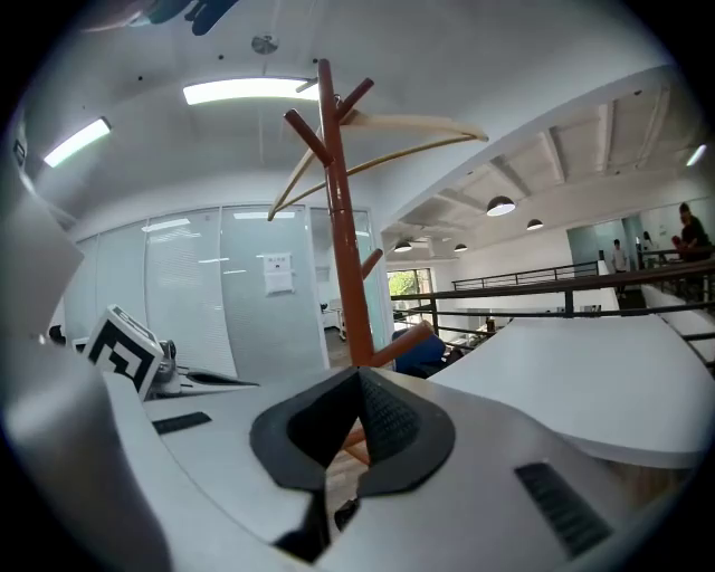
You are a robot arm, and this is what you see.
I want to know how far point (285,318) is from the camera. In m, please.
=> ~1.92 m
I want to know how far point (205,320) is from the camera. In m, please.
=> ~1.51 m
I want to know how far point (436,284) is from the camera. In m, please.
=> ~7.22 m
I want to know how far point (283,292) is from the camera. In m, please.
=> ~1.93 m
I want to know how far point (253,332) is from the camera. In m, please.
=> ~1.74 m
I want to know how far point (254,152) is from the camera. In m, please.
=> ~1.83 m
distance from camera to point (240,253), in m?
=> ~1.75 m
